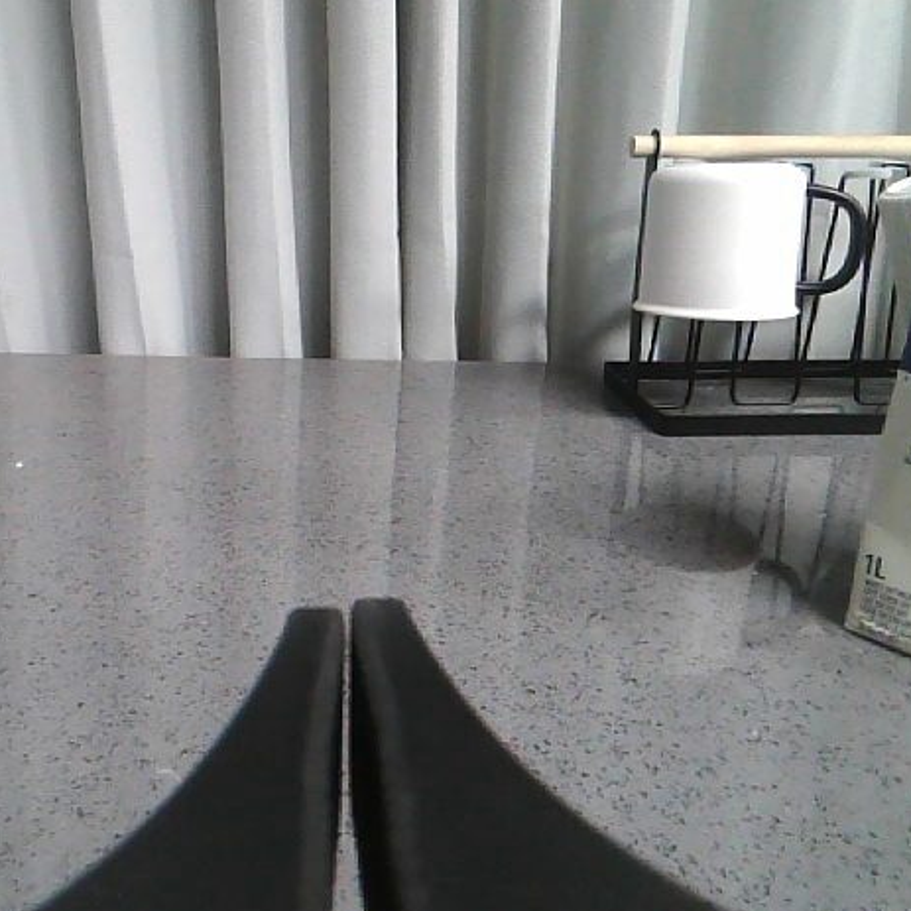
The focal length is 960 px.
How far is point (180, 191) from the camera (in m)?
0.763
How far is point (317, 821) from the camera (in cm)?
7.4
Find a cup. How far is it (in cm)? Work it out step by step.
Position in the image: (721, 237)
Edges: (643, 236), (864, 247)
Span in the image = sqrt((864 - 643)**2 + (247 - 236)**2) = 221 px
Real span ~ 12.6 cm
Depth = focal length * real span / span in the image = 960 * 12.6 / 221 = 54.7 cm
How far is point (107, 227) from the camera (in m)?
0.751
